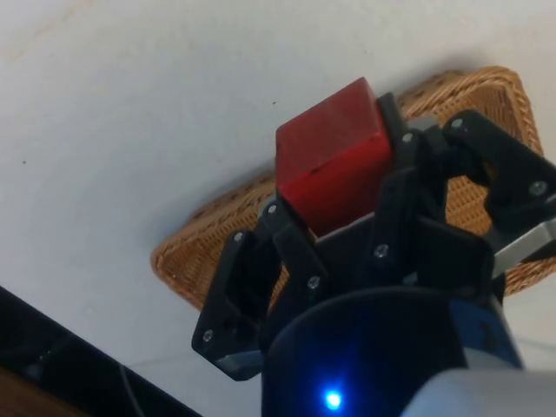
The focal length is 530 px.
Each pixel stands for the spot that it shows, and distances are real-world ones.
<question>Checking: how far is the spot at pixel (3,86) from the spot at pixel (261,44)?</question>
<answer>9.1 inches</answer>
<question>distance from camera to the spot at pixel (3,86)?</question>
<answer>18.5 inches</answer>
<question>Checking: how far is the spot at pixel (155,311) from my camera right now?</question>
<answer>27.2 inches</answer>
